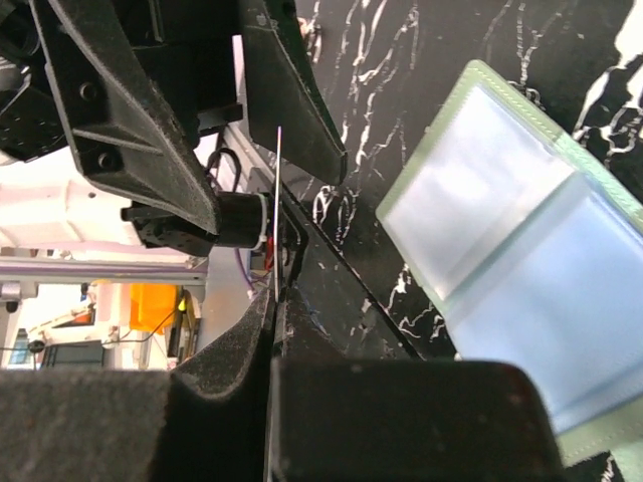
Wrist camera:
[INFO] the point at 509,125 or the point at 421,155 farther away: point at 421,155
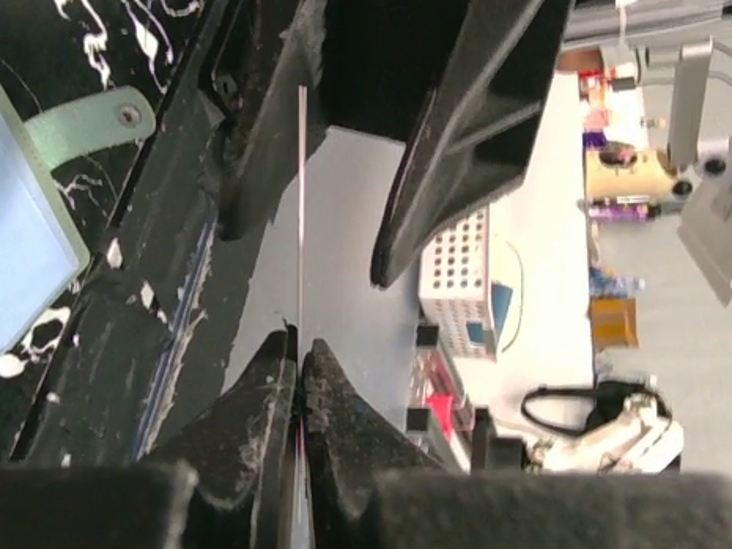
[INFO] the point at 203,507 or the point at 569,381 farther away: point at 569,381
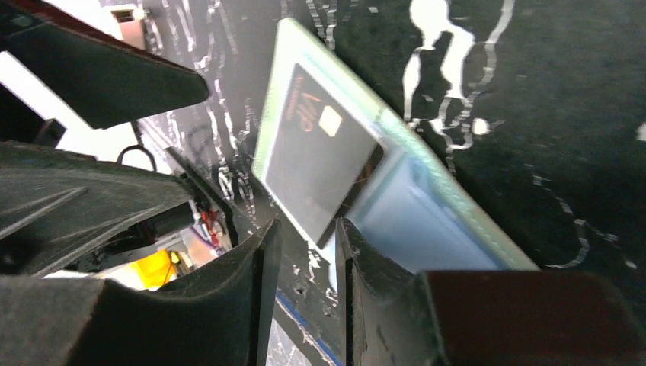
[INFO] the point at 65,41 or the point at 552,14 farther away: point at 65,41
